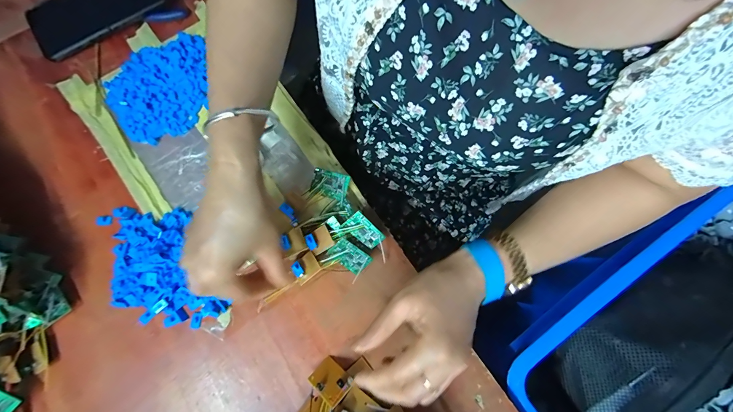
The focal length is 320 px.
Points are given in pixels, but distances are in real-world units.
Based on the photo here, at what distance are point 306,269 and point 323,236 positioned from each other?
0.04m

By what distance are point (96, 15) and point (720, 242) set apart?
3.196ft

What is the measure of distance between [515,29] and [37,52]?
596mm

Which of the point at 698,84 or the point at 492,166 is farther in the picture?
the point at 492,166

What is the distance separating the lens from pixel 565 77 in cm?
19.5

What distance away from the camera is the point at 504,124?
22.8 centimetres

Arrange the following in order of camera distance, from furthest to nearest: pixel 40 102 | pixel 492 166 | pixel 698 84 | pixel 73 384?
pixel 40 102, pixel 73 384, pixel 492 166, pixel 698 84

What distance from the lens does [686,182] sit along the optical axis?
10.25 inches

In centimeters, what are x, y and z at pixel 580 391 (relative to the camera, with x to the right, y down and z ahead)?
(27.4, 23.8, 40.4)

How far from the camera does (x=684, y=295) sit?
14.65 inches

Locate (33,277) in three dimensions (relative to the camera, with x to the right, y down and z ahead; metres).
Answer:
(-0.365, 0.079, 0.346)

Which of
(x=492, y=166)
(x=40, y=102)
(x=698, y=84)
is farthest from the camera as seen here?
(x=40, y=102)

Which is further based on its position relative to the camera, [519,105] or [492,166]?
[492,166]

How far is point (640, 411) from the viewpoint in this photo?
36.4 centimetres

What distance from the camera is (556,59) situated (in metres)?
0.19

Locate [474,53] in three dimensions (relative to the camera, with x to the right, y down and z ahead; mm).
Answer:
(73, -103, 213)

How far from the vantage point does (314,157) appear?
15.06 inches

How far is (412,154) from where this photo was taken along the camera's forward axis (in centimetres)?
37.9

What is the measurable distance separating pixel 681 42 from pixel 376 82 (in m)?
0.18

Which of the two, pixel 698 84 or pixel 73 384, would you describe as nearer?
pixel 698 84

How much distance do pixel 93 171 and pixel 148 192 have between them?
0.265 ft

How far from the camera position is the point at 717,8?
148 mm

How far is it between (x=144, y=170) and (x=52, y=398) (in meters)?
0.26
